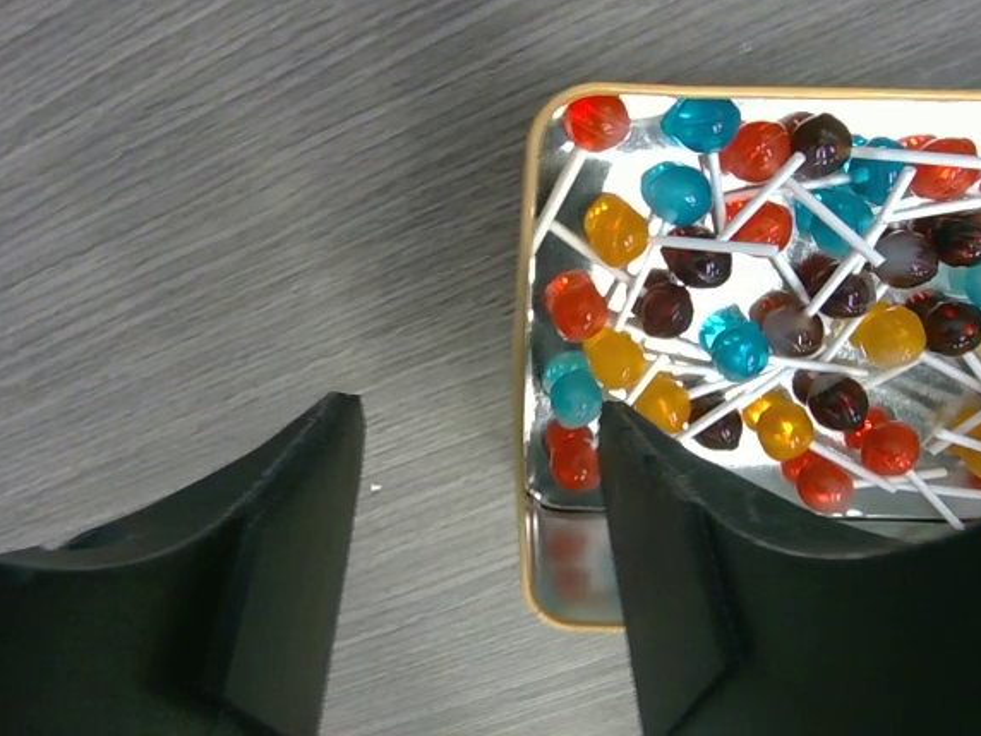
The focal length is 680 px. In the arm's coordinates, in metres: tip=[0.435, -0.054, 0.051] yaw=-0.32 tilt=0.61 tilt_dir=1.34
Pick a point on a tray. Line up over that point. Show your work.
Tray: at (921, 397)
Where the gripper would land: (487, 360)
Offset right in the picture ~ 0.116 m
Offset up in the picture ~ -0.008 m
Picture right, in the arm's axes = (cos(yaw), sin(yaw)) = (cos(-0.32), sin(-0.32)) = (0.949, -0.315)
Picture up, in the arm's axes = (-sin(yaw), cos(yaw)) = (0.315, 0.949)
Move = offset right * picture right + offset up * picture up = 0.116 * (0.949, -0.315) + (-0.008) * (0.315, 0.949) = (0.108, -0.044) m
Target = tip + move = (0.435, -0.054) + (0.108, -0.044) = (0.543, -0.098) m
Distance to move = sqrt(0.108**2 + (-0.044)**2) = 0.117 m
Lined up before moving (within 0.02 m)? 0.117 >= 0.02, so no
